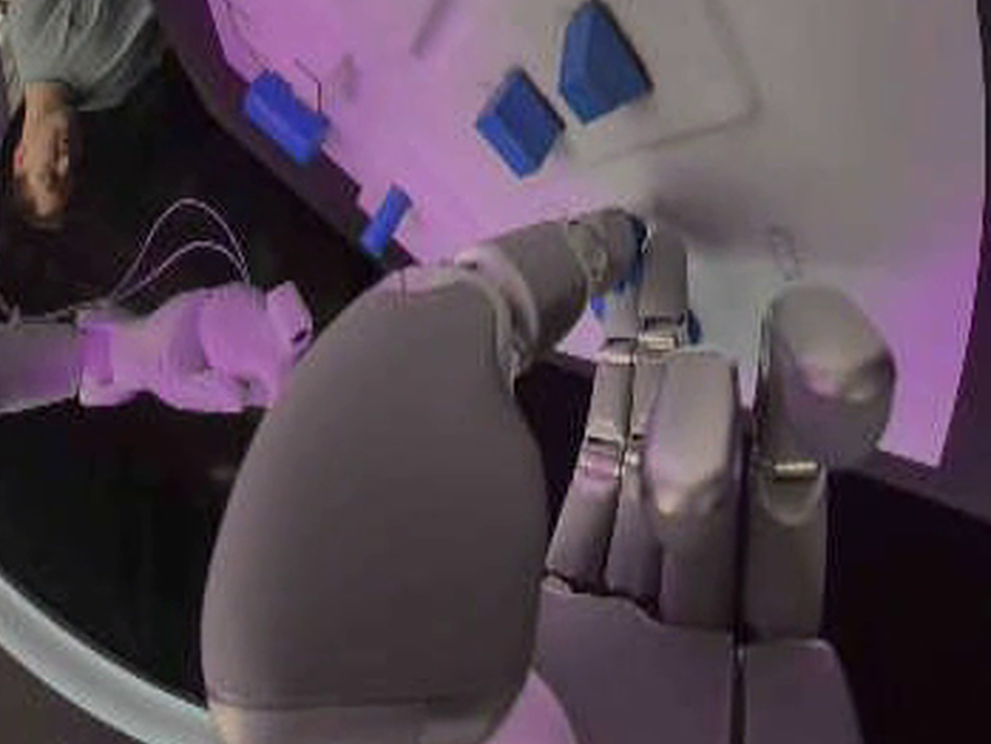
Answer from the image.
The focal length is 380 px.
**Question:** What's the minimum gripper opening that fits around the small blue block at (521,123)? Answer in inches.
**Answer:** 0.8 inches.

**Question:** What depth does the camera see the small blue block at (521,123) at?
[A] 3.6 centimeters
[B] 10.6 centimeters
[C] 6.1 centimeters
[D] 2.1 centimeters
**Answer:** B

